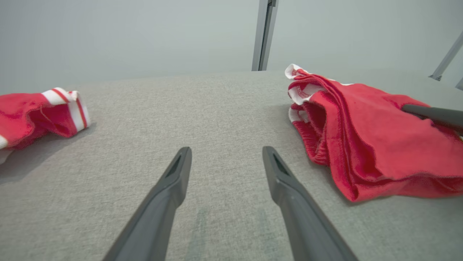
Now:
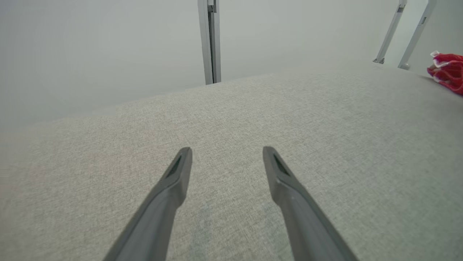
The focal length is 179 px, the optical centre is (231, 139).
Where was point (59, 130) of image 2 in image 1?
[143, 82]
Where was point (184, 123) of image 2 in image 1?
[239, 93]
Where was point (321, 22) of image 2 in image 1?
[378, 27]
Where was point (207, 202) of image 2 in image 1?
[255, 143]
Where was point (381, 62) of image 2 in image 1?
[438, 79]
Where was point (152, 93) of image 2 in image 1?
[204, 71]
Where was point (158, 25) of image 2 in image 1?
[222, 10]
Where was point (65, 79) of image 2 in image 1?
[138, 47]
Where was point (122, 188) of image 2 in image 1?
[196, 124]
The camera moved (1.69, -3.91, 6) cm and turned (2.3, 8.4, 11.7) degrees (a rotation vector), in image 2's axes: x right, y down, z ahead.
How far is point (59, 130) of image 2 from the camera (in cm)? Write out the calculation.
Same point in image 1: (143, 82)
Lens distortion: too large to triangulate
Depth by eye ≈ 23.3 cm
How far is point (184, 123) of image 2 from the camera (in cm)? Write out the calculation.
Same point in image 1: (239, 93)
Lens distortion: small
Without the rotation = (239, 93) rotated by (-2.3, -8.4, -11.7) degrees = (204, 102)
Parallax in y = 102 − 123 = -21 px
Pixels from centre = 102 − 139 = -37 px
Depth = (focal length × move down − pixels from centre × move ahead) / parallax = (179 × (-3.91) − (-37) × 6) / (-21) = (-699.89 − (-222)) / (-21) = -477.89 / (-21) = 22.8 cm
